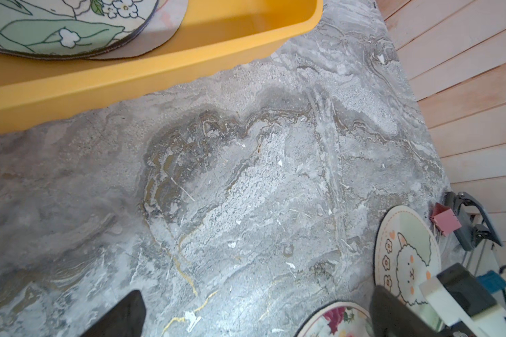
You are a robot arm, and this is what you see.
The coaster seen at (34, 8) has a depth from the camera of 15.3 cm.
Using the gripper's own axes, the move from the fingertips to the yellow plastic storage box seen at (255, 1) is 0.3 cm left, 12.8 cm up and 24.6 cm forward.
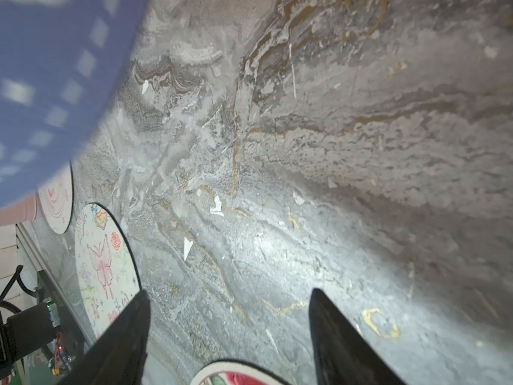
The coaster seen at (105, 268) has a depth from the camera of 30.1 cm.
